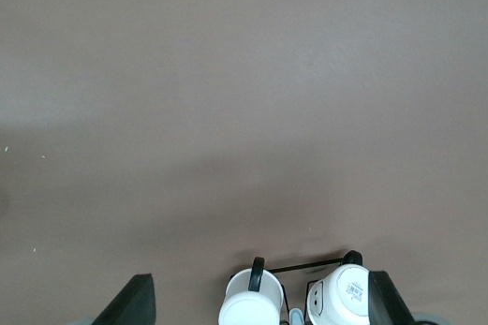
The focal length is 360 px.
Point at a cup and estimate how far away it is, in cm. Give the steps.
Location: (249, 314)
Opposite edges: (224, 300), (280, 308)
Size in the image = √((280 - 224)² + (308 - 300)²) = 57 px
True size ≈ 8.4 cm
Depth = focal length · true size / size in the image = 360 · 8.4 / 57 = 53.1 cm
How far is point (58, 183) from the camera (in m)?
0.634
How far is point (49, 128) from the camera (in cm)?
62.0
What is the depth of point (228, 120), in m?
0.621
